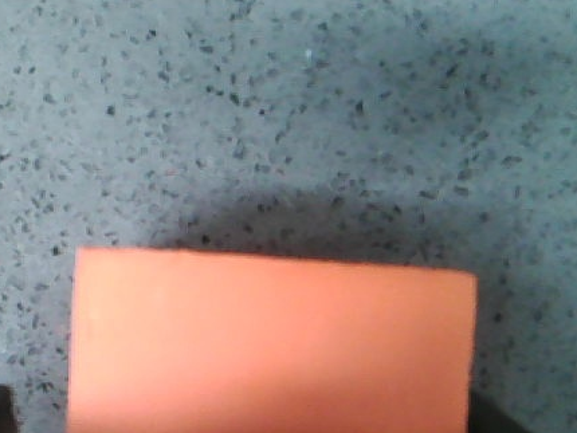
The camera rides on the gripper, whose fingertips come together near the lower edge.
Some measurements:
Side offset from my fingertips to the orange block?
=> 0.4 cm to the right.
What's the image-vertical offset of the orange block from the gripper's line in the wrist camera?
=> 1.4 cm up.
